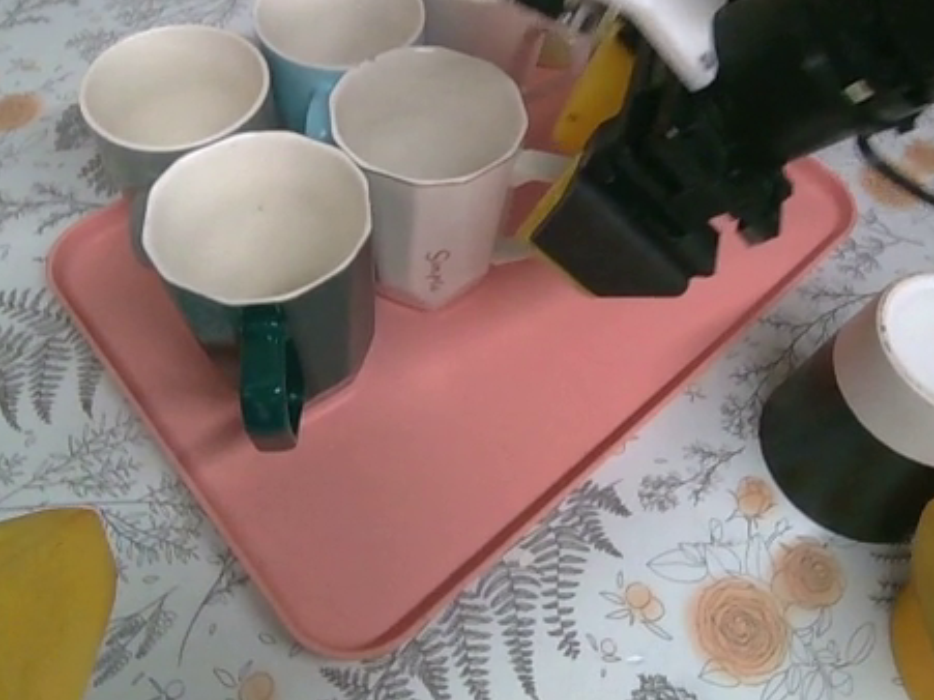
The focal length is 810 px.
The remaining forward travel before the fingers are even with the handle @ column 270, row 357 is 16 cm.
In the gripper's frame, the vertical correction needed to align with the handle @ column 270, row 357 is 8 cm down.
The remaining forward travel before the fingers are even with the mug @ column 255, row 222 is 23 cm.
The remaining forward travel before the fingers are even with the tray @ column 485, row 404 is 24 cm.
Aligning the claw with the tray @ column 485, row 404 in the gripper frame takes 1 cm left and 16 cm down.
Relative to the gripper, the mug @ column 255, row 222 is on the left.
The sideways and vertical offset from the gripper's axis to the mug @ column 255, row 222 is 10 cm left and 6 cm down.
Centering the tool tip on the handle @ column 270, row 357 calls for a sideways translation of 8 cm left.
